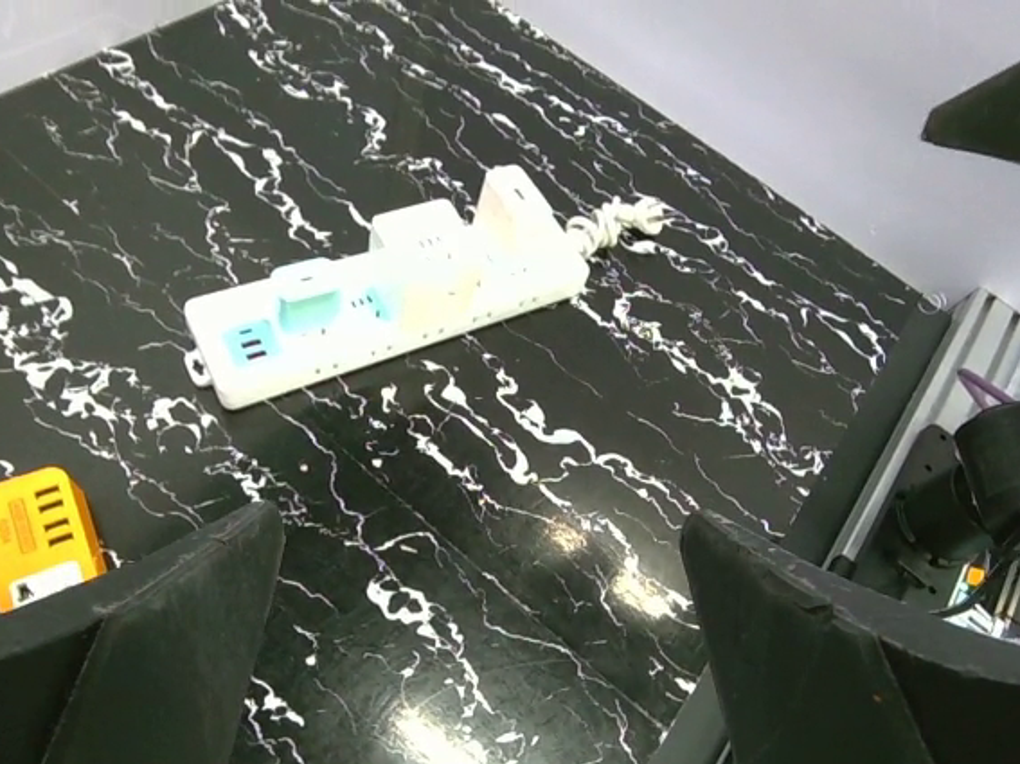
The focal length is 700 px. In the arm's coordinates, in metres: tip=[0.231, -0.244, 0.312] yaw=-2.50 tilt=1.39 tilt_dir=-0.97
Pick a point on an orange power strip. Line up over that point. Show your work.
Orange power strip: pixel (33, 520)
Where the gripper would land: (378, 725)
Offset right in the picture ≈ -0.203 m
Offset up in the picture ≈ 0.094 m
Picture right, in the arm's axes = (cos(yaw), sin(yaw)) = (cos(-2.50), sin(-2.50)) = (-0.801, -0.598)
Picture up, in the arm's axes = (-sin(yaw), cos(yaw)) = (0.598, -0.801)
Move = offset right × picture right + offset up × picture up = -0.203 × (-0.801, -0.598) + 0.094 × (0.598, -0.801) = (0.219, 0.046) m
Target = tip + move = (0.231, -0.244) + (0.219, 0.046) = (0.450, -0.198) m
Length of the move = √(0.219² + 0.046²) = 0.224 m
Lined up already (within 0.02 m)? 0.224 ≥ 0.02, so no
